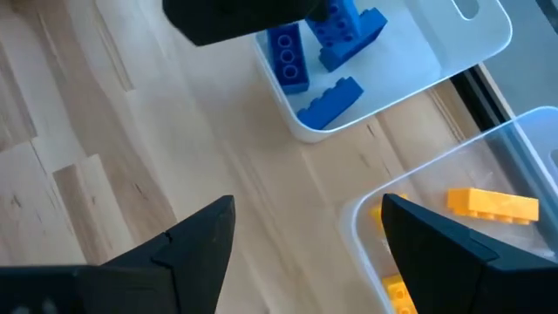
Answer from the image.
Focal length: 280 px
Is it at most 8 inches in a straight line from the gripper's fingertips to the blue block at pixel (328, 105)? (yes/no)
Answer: yes
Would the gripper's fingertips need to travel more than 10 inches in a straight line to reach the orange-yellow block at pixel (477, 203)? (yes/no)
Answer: no
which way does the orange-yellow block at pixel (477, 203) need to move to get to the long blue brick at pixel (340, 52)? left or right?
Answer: left
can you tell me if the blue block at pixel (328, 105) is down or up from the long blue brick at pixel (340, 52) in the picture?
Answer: down
